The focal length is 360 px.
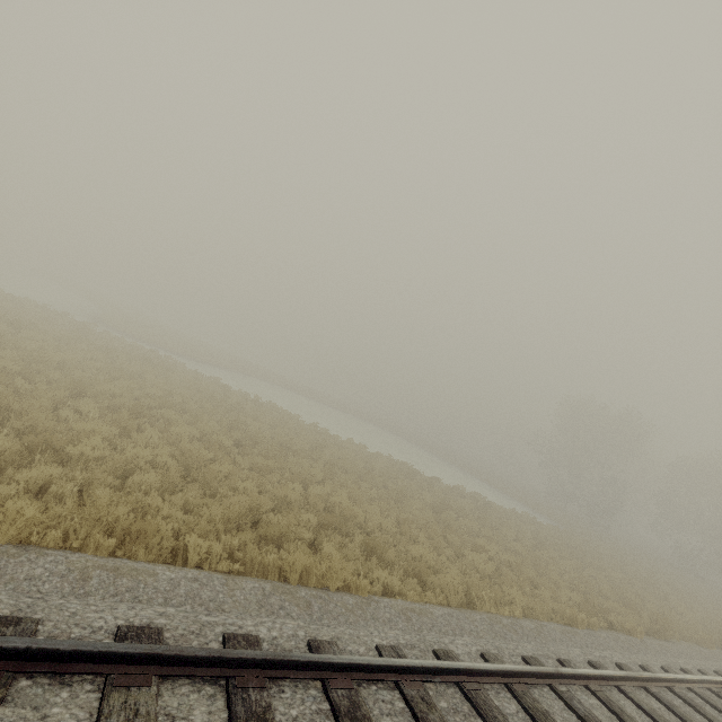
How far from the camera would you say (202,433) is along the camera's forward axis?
12117mm

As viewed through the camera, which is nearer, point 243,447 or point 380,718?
point 380,718

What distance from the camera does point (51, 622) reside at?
134 inches

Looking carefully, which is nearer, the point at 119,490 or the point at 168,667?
the point at 168,667

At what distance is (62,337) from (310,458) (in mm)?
12407

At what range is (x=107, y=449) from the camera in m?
8.11

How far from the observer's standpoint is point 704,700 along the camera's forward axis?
26.1 ft

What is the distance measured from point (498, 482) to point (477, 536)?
101ft

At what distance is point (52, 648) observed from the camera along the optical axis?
2.95 m

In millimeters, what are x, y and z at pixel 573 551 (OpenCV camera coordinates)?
(11754, 10507, 19953)

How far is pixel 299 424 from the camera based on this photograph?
2169 cm

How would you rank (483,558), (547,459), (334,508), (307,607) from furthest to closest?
(547,459) > (483,558) > (334,508) > (307,607)

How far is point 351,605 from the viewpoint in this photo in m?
6.00

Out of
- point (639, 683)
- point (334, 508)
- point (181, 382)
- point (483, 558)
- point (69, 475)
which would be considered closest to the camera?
point (69, 475)

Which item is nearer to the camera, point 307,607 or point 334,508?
point 307,607

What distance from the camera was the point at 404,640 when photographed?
17.9 ft

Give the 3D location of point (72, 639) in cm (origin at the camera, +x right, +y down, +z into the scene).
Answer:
(-266, 257, 333)

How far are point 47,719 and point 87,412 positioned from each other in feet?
28.7

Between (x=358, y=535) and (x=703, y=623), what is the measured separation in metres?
19.6
